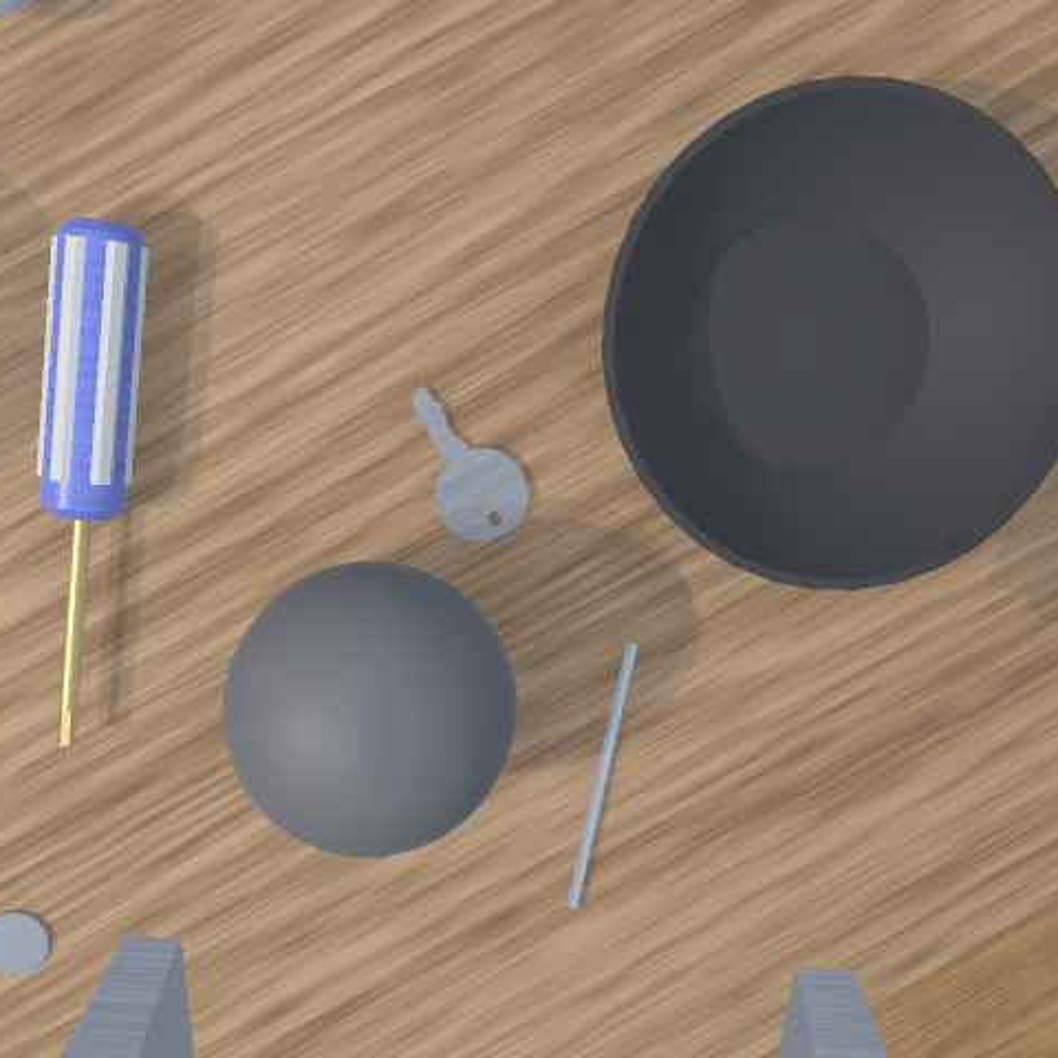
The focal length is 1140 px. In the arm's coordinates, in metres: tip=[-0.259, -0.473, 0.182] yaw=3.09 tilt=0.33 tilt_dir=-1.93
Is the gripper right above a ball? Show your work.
Ball: at (369, 708)
Where the gripper would land: (444, 725)
Gap right in the image ≈ -0.017 m
Gap up in the image ≈ 0.005 m
Image right, in the arm's axes = (cos(yaw), sin(yaw)) = (cos(3.09), sin(3.09)) = (-0.999, 0.052)
Image up, in the arm's axes = (-sin(yaw), cos(yaw)) = (-0.052, -0.999)
Move = gap right × image right + gap up × image up = -0.017 × (-0.999, 0.052) + 0.005 × (-0.052, -0.999) = (0.017, -0.006) m
Target = tip + move = (-0.259, -0.473) + (0.017, -0.006) = (-0.242, -0.479) m
Distance to move = √(0.017² + (-0.006)²) = 0.018 m
Lined up (within 0.02 m)? 0.018 < 0.02, so yes
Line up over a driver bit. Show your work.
Driver bit: at (602, 774)
Where the gripper would land: (444, 725)
Gap right in the image ≈ 0.050 m
Gap up in the image ≈ -0.035 m
Image right, in the arm's axes = (cos(yaw), sin(yaw)) = (cos(3.09), sin(3.09)) = (-0.999, 0.052)
Image up, in the arm's axes = (-sin(yaw), cos(yaw)) = (-0.052, -0.999)
Move = gap right × image right + gap up × image up = 0.050 × (-0.999, 0.052) + (-0.035) × (-0.052, -0.999) = (-0.048, 0.038) m
Target = tip + move = (-0.259, -0.473) + (-0.048, 0.038) = (-0.307, -0.435) m
Distance to move = √((-0.048)² + 0.038²) = 0.061 m
Lined up already (within 0.02 m)? 0.061 ≥ 0.02, so no
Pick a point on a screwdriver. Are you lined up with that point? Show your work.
Screwdriver: at (89, 402)
Where the gripper would land: (444, 725)
Gap right in the image ≈ -0.091 m
Gap up in the image ≈ 0.067 m
Image right, in the arm's axes = (cos(yaw), sin(yaw)) = (cos(3.09), sin(3.09)) = (-0.999, 0.052)
Image up, in the arm's axes = (-sin(yaw), cos(yaw)) = (-0.052, -0.999)
Move = gap right × image right + gap up × image up = -0.091 × (-0.999, 0.052) + 0.067 × (-0.052, -0.999) = (0.087, -0.072) m
Target = tip + move = (-0.259, -0.473) + (0.087, -0.072) = (-0.172, -0.545) m
Distance to move = √(0.087² + (-0.072)²) = 0.113 m
Lined up (within 0.02 m)? 0.113 ≥ 0.02, so no
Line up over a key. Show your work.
Key: at (472, 479)
Where the gripper would land: (444, 725)
Gap right in the image ≈ 0.008 m
Gap up in the image ≈ 0.051 m
Image right, in the arm's axes = (cos(yaw), sin(yaw)) = (cos(3.09), sin(3.09)) = (-0.999, 0.052)
Image up, in the arm's axes = (-sin(yaw), cos(yaw)) = (-0.052, -0.999)
Move = gap right × image right + gap up × image up = 0.008 × (-0.999, 0.052) + 0.051 × (-0.052, -0.999) = (-0.011, -0.051) m
Target = tip + move = (-0.259, -0.473) + (-0.011, -0.051) = (-0.270, -0.524) m
Distance to move = √((-0.011)² + (-0.051)²) = 0.052 m
Lined up already (within 0.02 m)? 0.052 ≥ 0.02, so no
